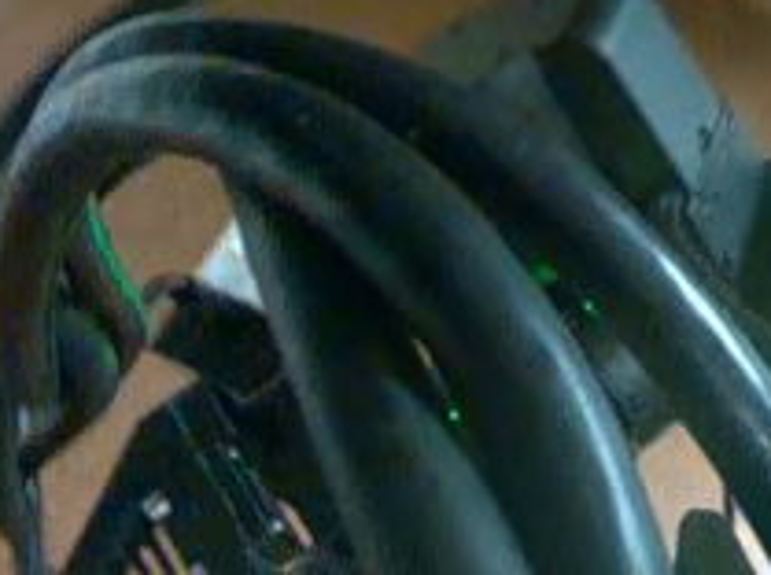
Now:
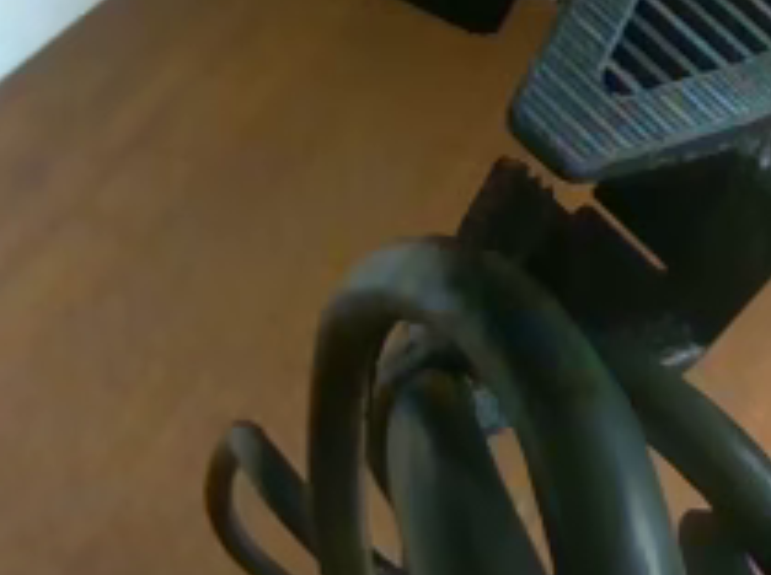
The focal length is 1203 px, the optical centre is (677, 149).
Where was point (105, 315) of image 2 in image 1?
out of view
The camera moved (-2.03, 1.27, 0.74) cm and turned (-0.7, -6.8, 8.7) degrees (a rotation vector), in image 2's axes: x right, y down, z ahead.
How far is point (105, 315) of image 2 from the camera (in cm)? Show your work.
Match in image 1: out of view, so can't triangulate
Estimated depth ~ 59.1 cm
